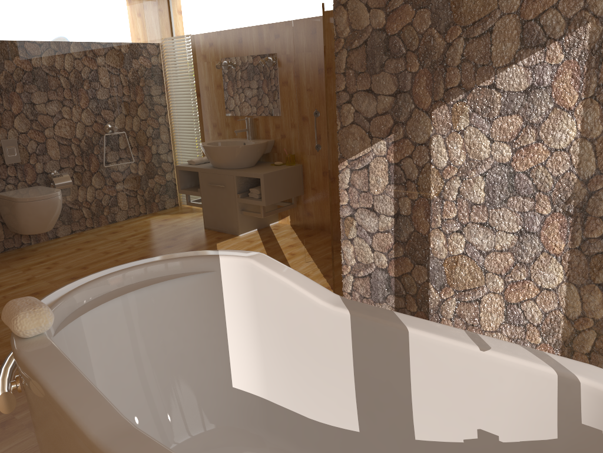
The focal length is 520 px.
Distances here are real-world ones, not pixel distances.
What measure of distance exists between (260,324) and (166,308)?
342mm

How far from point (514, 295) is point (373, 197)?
0.81m

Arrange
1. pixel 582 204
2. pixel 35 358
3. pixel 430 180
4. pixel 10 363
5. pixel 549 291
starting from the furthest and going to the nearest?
pixel 430 180
pixel 549 291
pixel 582 204
pixel 10 363
pixel 35 358

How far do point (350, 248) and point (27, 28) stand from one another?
343 cm

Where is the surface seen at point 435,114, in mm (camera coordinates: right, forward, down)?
(603, 2352, -503)

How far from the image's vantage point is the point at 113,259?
412 centimetres

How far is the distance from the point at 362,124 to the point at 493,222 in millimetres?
792

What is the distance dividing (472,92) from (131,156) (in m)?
3.77

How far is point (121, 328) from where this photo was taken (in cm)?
177

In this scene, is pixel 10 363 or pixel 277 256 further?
pixel 277 256

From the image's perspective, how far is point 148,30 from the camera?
5.21m

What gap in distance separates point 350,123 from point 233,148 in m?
1.92

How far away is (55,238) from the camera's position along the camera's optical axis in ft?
15.6

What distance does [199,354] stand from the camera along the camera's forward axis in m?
1.92

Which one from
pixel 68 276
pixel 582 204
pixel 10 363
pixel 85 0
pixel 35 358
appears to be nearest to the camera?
pixel 35 358

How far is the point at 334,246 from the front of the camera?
9.56 feet

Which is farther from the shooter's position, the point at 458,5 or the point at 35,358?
the point at 458,5

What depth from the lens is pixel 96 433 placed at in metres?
1.09

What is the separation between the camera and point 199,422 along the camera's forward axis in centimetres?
188

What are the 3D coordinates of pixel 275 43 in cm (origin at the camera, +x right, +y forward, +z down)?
(-22, 442, -155)

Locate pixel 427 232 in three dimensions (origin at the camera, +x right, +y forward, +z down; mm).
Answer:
(610, 2523, 30)

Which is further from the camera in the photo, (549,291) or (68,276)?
(68,276)

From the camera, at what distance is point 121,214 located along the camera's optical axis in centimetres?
525
